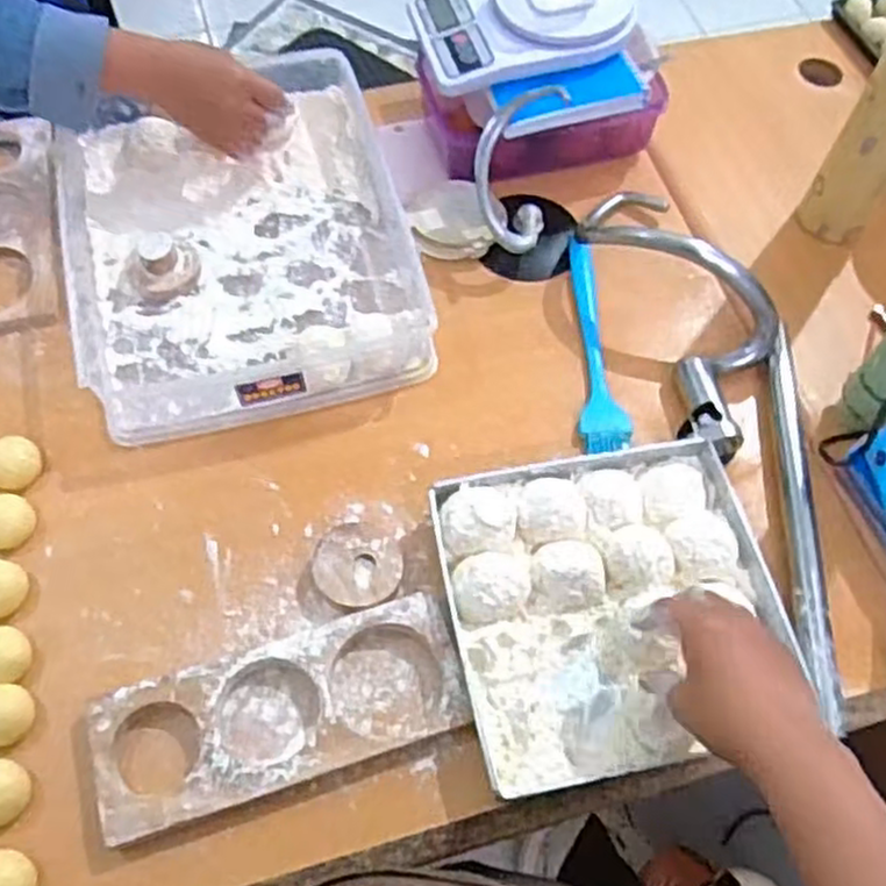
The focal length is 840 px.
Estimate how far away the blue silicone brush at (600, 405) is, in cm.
73.7
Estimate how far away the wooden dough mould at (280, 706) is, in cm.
57.5
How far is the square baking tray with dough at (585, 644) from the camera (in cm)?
61.0
